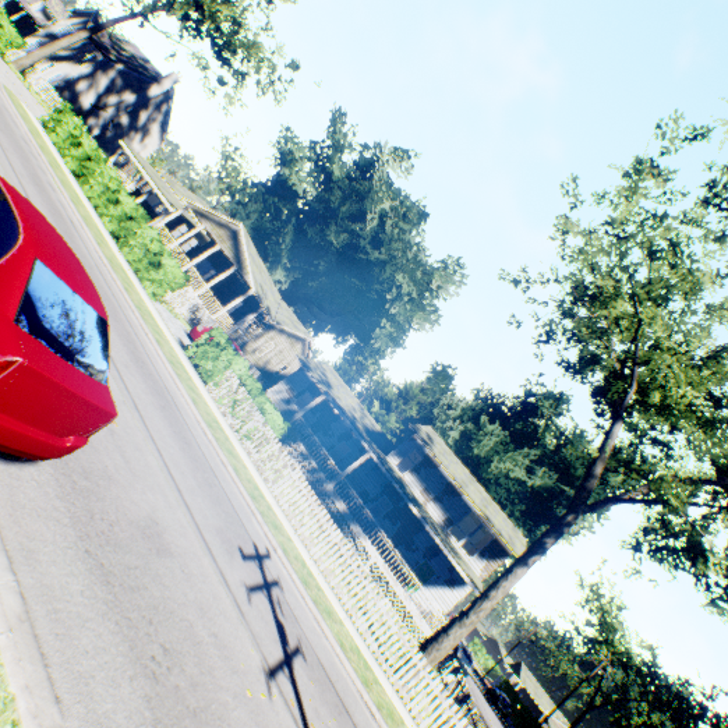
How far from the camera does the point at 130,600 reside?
5098 millimetres

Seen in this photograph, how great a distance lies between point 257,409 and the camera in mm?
17939

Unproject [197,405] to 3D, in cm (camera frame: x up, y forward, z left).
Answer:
(-127, 1402, 521)

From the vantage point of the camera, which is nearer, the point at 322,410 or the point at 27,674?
the point at 27,674

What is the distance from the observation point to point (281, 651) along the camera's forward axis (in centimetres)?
789

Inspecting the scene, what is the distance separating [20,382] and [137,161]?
40648 millimetres

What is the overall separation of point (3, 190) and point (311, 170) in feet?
219

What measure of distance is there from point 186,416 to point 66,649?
891cm

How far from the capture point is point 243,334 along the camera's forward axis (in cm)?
3426

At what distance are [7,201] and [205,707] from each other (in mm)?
5834

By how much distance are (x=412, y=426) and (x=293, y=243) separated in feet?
161

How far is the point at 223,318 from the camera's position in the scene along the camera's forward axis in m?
32.7

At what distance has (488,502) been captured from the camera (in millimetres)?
34193

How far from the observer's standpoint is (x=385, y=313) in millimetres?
66113

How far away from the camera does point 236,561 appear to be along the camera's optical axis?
28.7 ft

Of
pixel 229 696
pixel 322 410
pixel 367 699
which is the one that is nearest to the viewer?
pixel 229 696

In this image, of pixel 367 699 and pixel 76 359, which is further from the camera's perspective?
pixel 367 699

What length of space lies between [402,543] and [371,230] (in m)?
44.2

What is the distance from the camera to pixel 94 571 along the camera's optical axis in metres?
4.87

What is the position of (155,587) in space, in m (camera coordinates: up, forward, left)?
(-2.80, 5.70, 2.62)

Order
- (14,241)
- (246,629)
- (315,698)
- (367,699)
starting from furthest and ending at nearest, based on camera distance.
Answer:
1. (367,699)
2. (315,698)
3. (246,629)
4. (14,241)

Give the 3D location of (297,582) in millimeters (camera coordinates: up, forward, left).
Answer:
(-5483, 11418, 1662)

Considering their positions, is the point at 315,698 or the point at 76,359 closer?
the point at 76,359
